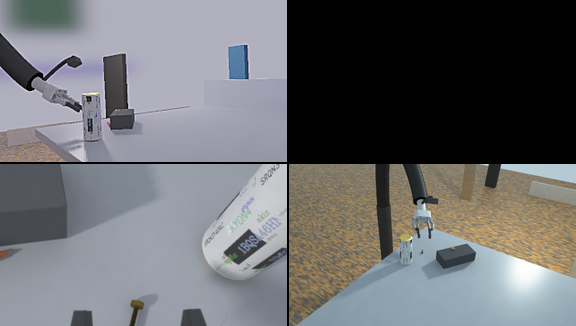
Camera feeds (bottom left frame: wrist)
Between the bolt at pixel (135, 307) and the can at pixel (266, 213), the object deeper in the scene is the bolt.
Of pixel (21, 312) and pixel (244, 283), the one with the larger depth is pixel (244, 283).
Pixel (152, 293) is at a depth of 0.24 meters.
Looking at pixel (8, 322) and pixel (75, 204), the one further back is pixel (75, 204).
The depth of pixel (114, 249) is 0.25 meters.
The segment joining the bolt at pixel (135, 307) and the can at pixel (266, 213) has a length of 0.11 meters.
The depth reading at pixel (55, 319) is 0.22 meters.
